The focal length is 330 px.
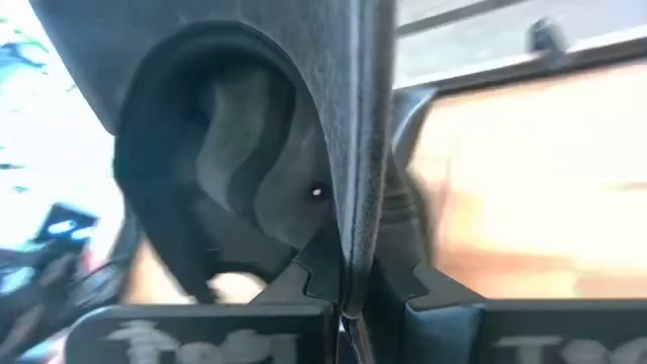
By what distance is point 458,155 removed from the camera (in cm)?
42.0

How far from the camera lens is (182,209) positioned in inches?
7.88

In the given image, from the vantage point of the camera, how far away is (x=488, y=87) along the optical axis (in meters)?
0.433

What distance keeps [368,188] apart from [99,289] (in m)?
0.737

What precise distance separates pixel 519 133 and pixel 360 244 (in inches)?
15.58

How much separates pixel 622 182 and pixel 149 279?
731mm

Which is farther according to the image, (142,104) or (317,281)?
(142,104)

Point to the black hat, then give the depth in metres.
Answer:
(352, 238), 0.078 metres

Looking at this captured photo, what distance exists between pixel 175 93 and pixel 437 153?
349 mm

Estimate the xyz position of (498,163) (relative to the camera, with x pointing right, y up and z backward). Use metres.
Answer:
(0.211, 0.024, -0.391)

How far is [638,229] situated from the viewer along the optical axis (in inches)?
11.99

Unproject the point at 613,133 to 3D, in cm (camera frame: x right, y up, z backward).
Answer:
(30.7, 5.2, -34.3)

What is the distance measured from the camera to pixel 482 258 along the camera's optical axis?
1.181ft

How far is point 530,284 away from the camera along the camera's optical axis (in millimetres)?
329

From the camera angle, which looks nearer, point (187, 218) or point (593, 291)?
point (187, 218)

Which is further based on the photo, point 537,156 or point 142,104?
point 537,156

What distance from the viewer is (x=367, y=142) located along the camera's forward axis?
0.227ft

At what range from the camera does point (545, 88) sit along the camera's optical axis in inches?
15.59
